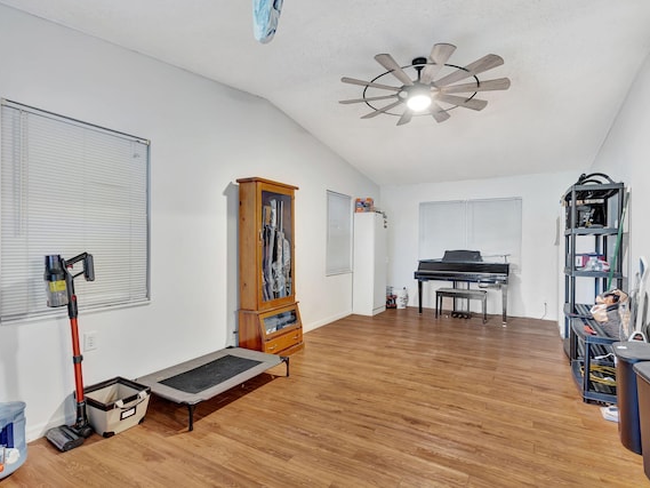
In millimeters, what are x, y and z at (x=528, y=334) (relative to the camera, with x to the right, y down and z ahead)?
(2739, 1215, 4736)

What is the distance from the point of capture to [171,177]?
3247 mm

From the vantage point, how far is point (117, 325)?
284cm

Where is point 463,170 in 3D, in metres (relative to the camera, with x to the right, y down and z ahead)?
(2.26, -1.19, 5.79)

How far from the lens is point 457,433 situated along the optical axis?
233 cm

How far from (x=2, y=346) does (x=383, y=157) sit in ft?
15.7

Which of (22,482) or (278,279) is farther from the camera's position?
(278,279)

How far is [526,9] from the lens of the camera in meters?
2.36

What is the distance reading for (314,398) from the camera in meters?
2.89

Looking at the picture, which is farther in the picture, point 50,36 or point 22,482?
point 50,36

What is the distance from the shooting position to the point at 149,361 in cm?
307

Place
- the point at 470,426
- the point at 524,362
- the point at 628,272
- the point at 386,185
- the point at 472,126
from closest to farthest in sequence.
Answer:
the point at 470,426 < the point at 628,272 < the point at 524,362 < the point at 472,126 < the point at 386,185

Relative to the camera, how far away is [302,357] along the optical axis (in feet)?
12.8

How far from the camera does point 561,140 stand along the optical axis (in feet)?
14.6

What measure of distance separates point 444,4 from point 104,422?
350cm

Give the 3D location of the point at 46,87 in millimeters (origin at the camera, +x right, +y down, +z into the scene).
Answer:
(-1827, -1028, 2442)

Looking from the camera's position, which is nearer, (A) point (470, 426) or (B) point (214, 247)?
(A) point (470, 426)

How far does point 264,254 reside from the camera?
12.8 ft

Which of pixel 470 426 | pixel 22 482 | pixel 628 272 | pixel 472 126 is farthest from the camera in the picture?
pixel 472 126

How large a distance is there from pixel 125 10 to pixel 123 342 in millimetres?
2356

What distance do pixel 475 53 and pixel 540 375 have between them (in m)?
2.92

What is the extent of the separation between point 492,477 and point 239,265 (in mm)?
2896

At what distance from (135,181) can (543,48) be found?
3427mm
